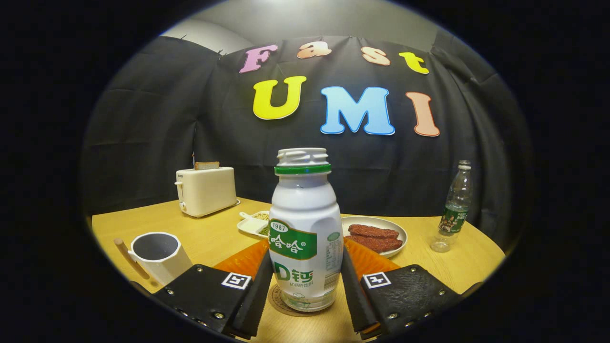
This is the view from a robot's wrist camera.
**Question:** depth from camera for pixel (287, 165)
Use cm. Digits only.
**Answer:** 9.3

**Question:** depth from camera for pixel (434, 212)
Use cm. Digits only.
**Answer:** 55.1

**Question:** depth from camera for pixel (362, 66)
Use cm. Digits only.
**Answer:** 57.2

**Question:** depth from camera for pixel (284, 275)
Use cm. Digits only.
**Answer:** 9.8

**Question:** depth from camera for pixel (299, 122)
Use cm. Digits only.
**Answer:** 66.7

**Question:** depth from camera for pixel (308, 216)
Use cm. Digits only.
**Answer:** 8.8

